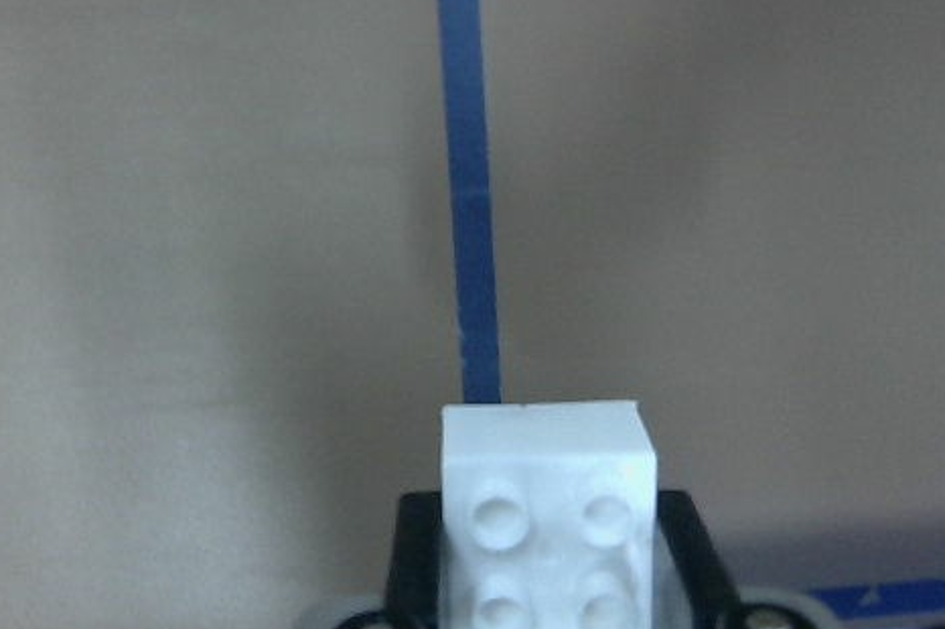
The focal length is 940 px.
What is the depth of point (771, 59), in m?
0.229
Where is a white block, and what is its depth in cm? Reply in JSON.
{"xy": [548, 483], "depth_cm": 14.1}
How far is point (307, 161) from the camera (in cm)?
23.0
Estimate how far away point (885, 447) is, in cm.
24.8
